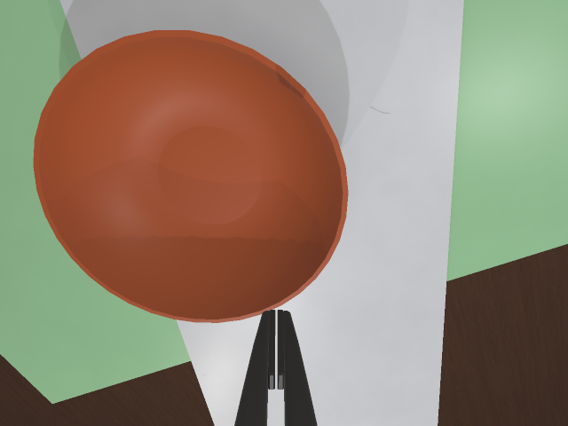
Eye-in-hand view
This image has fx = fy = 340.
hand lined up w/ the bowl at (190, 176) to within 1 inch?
No
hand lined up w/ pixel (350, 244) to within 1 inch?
No
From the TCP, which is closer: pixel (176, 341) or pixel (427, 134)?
Pixel (427, 134)
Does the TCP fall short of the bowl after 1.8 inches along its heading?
Yes
